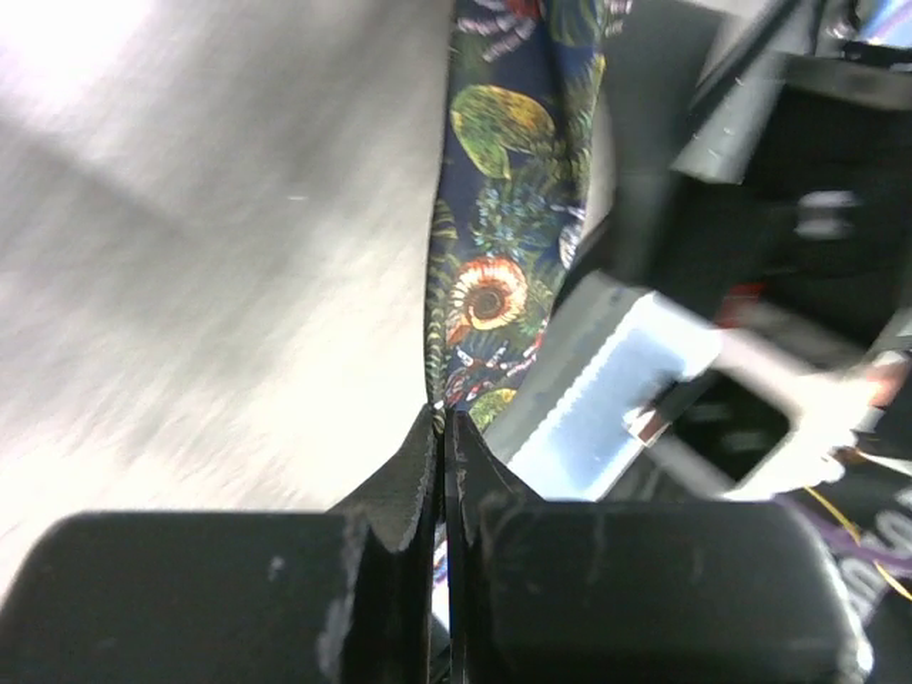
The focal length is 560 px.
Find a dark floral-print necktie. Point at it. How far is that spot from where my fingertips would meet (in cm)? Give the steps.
Where the fingertips would meet: pixel (444, 413), depth ≈ 14.9 cm
Dark floral-print necktie: pixel (502, 245), depth ≈ 13.2 cm
Forward = object depth - fingertip depth = 13.2 - 14.9 = -1.7 cm
Right of the fingertips ≈ 1.4 cm
Down from the fingertips ≈ -4.2 cm
Total distance = √(forward² + right² + down²) = √((-1.7)² + 1.4² + (-4.2)²) = 4.7 cm
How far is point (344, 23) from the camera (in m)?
0.15
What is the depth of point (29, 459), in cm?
15.5
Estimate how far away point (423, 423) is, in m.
0.13
